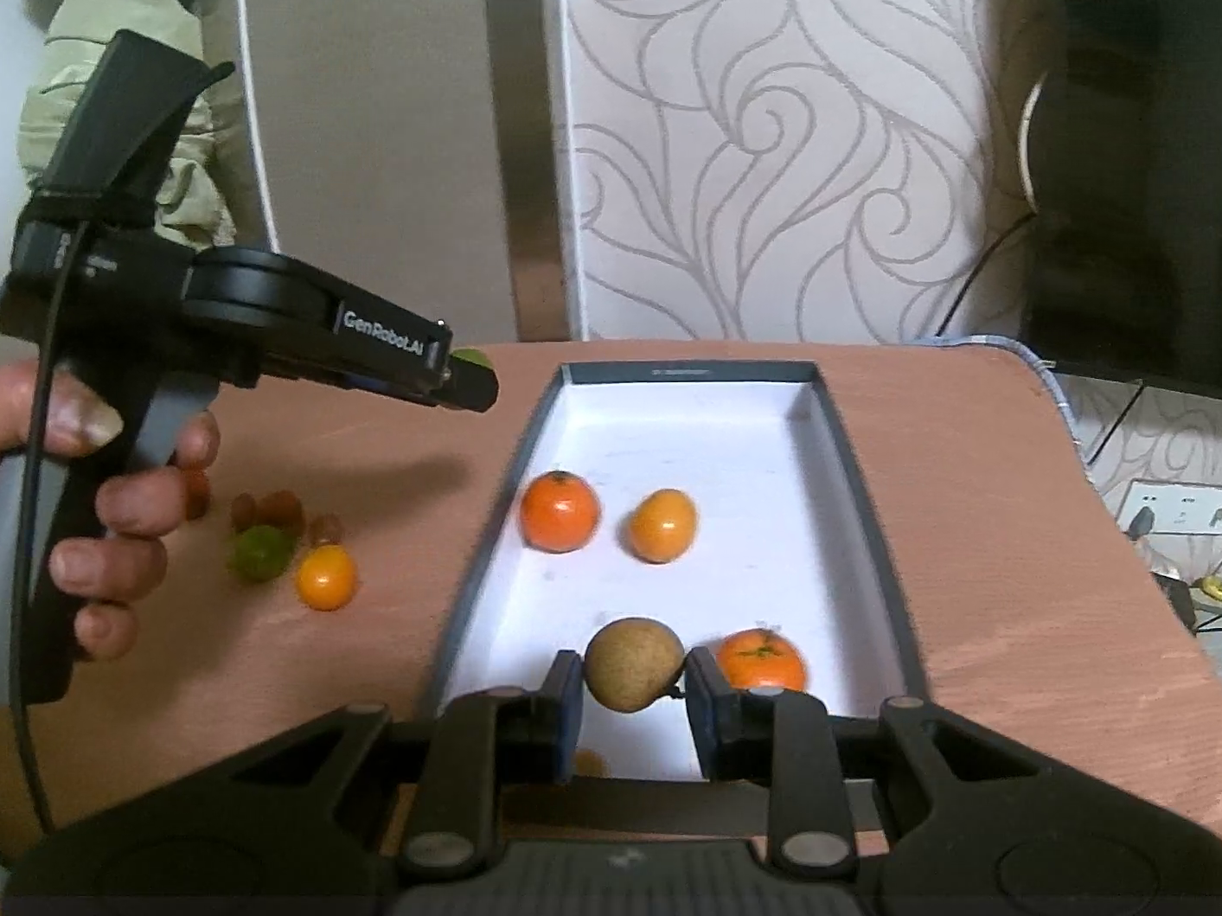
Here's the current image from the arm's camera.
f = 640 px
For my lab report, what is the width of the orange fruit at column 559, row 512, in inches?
Close to 1.5 in.

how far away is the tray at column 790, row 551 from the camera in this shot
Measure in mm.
The tray at column 790, row 551 sits about 318 mm away.

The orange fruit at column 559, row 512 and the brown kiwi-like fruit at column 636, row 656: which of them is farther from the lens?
Probably the orange fruit.

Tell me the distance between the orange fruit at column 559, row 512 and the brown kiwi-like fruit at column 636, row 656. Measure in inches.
That's roughly 6.8 in.

